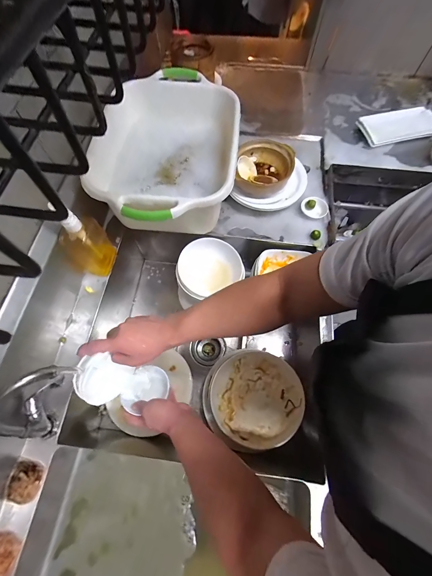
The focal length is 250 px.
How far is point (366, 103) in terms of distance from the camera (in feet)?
2.945

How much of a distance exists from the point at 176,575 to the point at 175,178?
885mm

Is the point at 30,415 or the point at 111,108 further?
the point at 111,108

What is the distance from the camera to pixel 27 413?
0.473 m

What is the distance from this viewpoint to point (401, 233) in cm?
22.3

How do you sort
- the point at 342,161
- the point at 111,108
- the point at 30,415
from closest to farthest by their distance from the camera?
1. the point at 30,415
2. the point at 111,108
3. the point at 342,161

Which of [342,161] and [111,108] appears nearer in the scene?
[111,108]

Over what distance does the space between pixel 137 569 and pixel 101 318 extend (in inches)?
23.17

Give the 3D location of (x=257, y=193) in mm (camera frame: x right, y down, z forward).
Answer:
(111, -251, 661)

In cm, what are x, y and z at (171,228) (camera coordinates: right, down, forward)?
(-12.0, -16.1, 67.5)

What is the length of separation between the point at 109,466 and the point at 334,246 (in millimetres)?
682

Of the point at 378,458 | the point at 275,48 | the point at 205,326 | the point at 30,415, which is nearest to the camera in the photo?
the point at 378,458

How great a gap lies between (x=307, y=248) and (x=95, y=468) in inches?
30.19

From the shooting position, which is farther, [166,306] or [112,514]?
[166,306]

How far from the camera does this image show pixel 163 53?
104.8 cm

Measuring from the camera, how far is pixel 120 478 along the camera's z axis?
0.580 meters

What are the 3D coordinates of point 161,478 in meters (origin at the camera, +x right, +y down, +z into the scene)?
(-0.127, 0.445, 0.583)

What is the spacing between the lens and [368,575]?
0.577 feet

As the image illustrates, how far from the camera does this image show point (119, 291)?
83.2cm

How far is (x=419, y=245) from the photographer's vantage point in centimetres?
20.3

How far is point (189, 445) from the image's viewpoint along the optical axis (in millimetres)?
411

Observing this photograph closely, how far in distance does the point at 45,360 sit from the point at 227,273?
1.614 ft

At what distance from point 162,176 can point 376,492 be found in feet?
2.348
